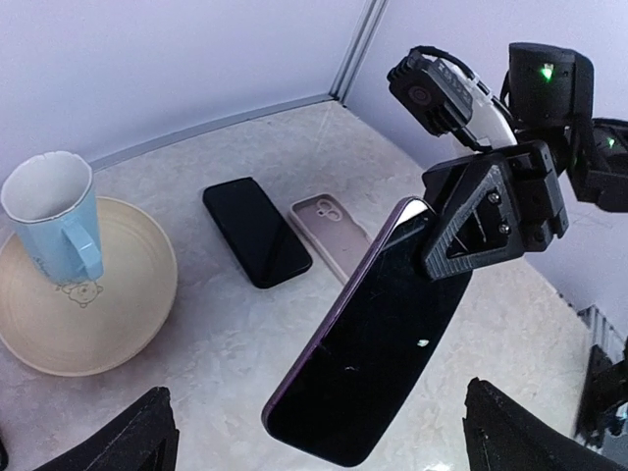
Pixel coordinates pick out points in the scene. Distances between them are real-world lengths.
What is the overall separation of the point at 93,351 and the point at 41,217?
0.421 feet

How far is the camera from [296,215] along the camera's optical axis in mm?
439

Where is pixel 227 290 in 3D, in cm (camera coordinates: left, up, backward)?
(9.0, -5.6, -34.5)

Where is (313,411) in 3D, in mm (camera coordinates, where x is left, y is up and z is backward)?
(1, -83, -150)

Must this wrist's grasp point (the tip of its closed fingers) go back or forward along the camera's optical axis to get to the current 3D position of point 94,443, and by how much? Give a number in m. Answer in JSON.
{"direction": "back", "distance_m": 0.035}

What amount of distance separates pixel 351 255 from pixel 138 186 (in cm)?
28.0

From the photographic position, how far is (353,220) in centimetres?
47.1

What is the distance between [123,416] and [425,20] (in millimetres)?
725

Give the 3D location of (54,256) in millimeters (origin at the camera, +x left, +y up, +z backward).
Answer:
(213, -17, -228)

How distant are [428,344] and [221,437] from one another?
19.4 centimetres

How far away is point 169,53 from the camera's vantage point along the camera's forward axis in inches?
15.11

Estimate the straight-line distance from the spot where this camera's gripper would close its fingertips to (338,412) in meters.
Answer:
0.070

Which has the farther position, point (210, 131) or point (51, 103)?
point (210, 131)

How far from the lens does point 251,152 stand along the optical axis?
0.499 metres

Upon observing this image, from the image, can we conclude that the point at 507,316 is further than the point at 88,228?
Yes

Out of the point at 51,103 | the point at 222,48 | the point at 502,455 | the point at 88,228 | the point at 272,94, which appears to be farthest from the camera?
the point at 272,94

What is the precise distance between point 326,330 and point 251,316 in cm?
19.7

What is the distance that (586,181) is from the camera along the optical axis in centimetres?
20.5

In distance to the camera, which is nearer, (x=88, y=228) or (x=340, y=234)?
(x=88, y=228)

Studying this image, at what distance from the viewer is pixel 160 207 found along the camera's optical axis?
0.383 metres

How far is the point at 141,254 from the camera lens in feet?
1.082

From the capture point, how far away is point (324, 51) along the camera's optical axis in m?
0.618

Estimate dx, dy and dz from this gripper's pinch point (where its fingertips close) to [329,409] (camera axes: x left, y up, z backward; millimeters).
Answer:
(-5, -33, -59)

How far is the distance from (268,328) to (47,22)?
397mm

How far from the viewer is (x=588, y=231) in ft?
1.683

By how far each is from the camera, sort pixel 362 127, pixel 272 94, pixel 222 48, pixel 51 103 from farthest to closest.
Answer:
1. pixel 362 127
2. pixel 272 94
3. pixel 222 48
4. pixel 51 103

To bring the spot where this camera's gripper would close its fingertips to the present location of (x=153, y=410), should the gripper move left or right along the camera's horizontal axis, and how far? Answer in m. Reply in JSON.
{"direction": "left", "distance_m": 0.046}
